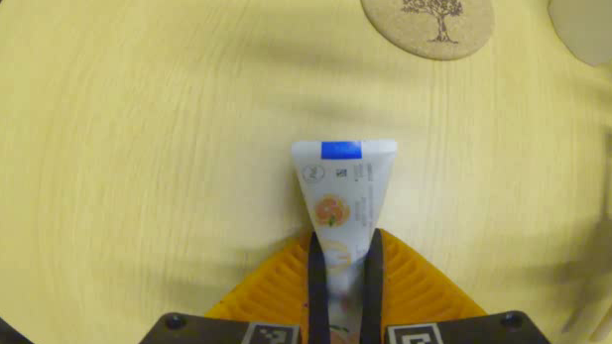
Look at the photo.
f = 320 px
[INFO] viewer distance to point (403, 172): 171 mm.
[INFO] point (494, 8) range from camera: 178 mm.
[INFO] the toothpaste located at (342, 203) range from camera: 122 mm.
[INFO] deeper of point (339, 73) and point (329, 194): Point (339, 73).
[INFO] spatial distance the desk located at (130, 62) to the round cork coaster located at (427, 6): 209 mm.
[INFO] the round cork coaster located at (427, 6) distance to camera: 175 mm.
[INFO] straight-line distance point (403, 172) to point (360, 232): 63 mm.
